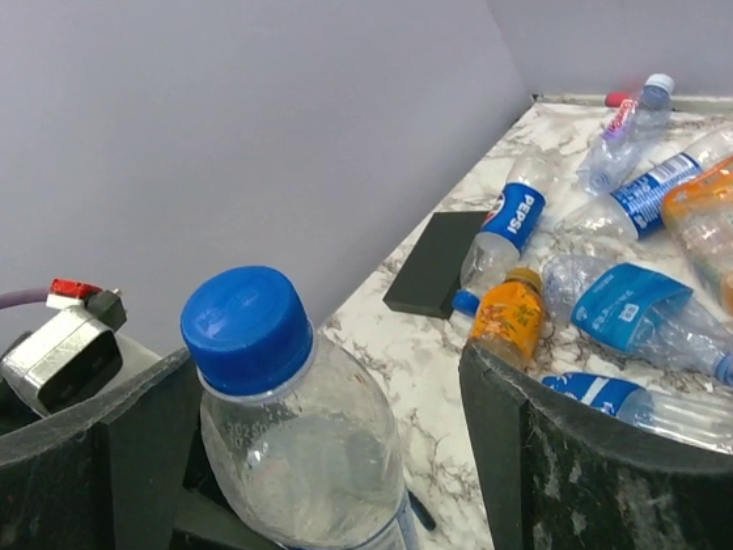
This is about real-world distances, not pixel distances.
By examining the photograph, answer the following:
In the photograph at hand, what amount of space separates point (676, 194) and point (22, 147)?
0.678 metres

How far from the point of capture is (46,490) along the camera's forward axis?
7.0 cm

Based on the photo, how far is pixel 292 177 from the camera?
2.406ft

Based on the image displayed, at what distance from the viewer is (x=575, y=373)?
43.2cm

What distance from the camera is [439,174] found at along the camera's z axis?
85.1 centimetres

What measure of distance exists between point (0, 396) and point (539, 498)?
28.7 centimetres

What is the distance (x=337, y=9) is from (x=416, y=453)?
57.1 centimetres

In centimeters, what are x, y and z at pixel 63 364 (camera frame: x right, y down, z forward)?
(-12.8, 3.8, 20.9)

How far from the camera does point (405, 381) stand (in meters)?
0.609

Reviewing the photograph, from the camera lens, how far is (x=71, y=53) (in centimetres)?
56.1

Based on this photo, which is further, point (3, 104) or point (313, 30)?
point (313, 30)

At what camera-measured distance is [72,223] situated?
0.616 metres

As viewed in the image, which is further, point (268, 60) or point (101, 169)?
point (268, 60)

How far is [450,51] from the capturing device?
79.0 centimetres

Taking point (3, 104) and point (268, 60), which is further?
point (268, 60)

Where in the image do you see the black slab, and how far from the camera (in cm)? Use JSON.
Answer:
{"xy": [437, 265], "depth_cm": 67.0}

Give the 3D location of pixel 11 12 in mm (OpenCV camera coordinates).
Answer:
(-363, -268, 515)

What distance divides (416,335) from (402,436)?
0.448 feet
